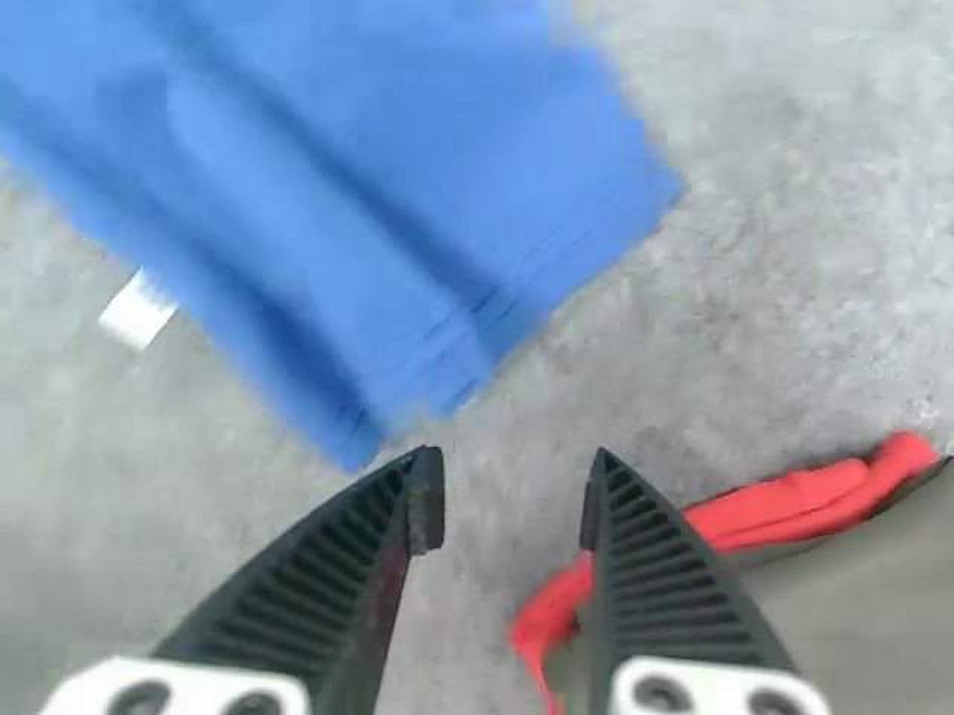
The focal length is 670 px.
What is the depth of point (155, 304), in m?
0.196
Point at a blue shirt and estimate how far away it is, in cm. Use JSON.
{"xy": [330, 195], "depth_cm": 19.8}
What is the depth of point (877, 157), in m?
0.236
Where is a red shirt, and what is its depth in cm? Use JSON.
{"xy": [746, 522], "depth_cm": 24.8}
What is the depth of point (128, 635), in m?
0.215
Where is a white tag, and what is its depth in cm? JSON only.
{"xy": [139, 309], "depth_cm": 19.6}
